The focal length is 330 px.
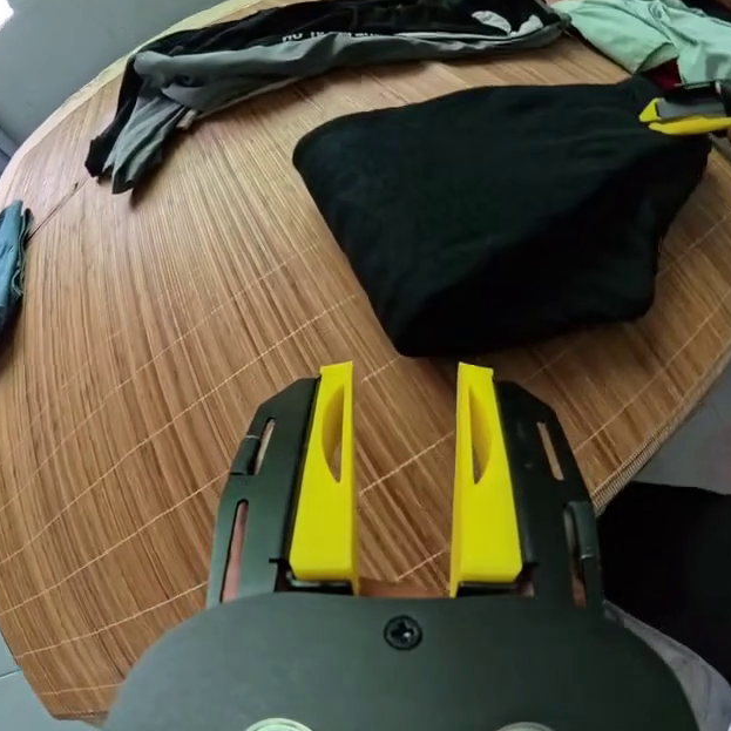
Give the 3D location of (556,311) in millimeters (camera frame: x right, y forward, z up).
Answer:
(156, 240, 46)

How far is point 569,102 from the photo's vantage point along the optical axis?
27.2 cm

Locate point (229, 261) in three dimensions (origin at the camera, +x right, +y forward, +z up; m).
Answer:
(-0.152, 0.342, 0.115)

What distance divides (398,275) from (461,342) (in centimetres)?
7.1

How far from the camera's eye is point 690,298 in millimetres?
248

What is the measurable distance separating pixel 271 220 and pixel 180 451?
0.262 m

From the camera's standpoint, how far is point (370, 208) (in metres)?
0.262

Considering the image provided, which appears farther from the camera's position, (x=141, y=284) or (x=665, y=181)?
(x=141, y=284)

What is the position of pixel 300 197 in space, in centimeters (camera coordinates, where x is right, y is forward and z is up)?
(-7.7, 35.2, 19.2)

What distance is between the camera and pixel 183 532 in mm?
270

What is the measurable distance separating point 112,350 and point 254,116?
395 millimetres

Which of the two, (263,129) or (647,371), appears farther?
(263,129)

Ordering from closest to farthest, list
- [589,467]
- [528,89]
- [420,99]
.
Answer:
[589,467] → [528,89] → [420,99]

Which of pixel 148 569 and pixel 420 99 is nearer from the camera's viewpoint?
pixel 148 569

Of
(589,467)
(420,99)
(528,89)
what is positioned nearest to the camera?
(589,467)

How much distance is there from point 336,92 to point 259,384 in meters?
0.458

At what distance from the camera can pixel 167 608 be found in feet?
0.825

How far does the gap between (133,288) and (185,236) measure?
0.094 metres

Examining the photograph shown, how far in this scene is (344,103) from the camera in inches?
15.86

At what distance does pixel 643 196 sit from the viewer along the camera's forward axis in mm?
240

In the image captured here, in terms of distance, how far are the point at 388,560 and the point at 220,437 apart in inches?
7.27

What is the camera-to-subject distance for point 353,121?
0.948ft

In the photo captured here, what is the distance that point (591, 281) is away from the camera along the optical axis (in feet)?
0.778
